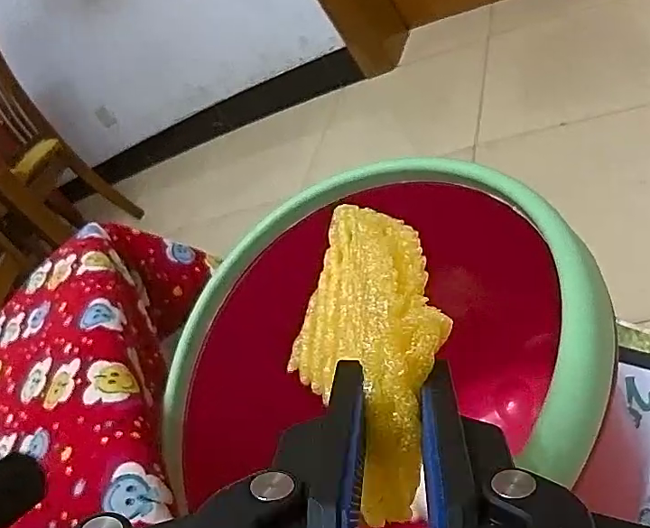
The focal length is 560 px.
I'd like the distance from the camera to the point at (58, 106). A rough figure will do. 85 inches
the depth at the point at (162, 482)? A rough figure will do. 9 inches
Camera distance of the point at (79, 354)? A rough figure will do. 13 inches
Estimate the distance from the camera to the point at (391, 35). A rough figure will do. 65 inches
Please report the distance between the lens and the point at (112, 78). A rough figure will do. 77 inches
How far from the camera would you say the point at (377, 399) is? A rough figure will do. 5 inches
